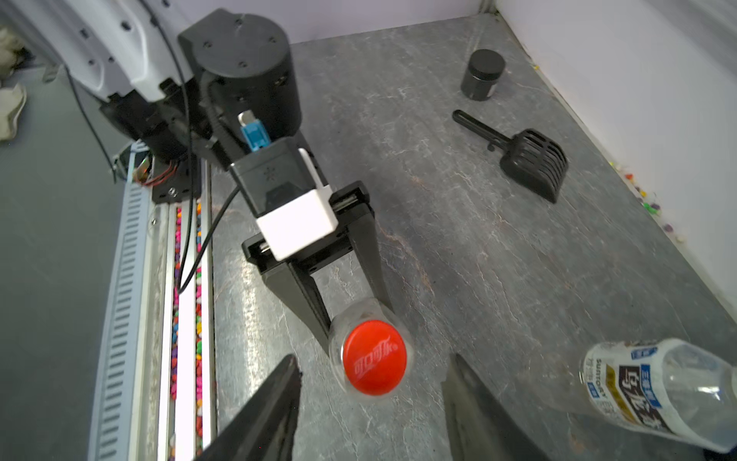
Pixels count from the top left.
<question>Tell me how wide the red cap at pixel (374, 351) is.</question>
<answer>3 cm.</answer>
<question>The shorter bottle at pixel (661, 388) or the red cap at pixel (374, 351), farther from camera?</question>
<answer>The shorter bottle.</answer>
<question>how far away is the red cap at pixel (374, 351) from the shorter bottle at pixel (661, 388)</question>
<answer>22 cm.</answer>
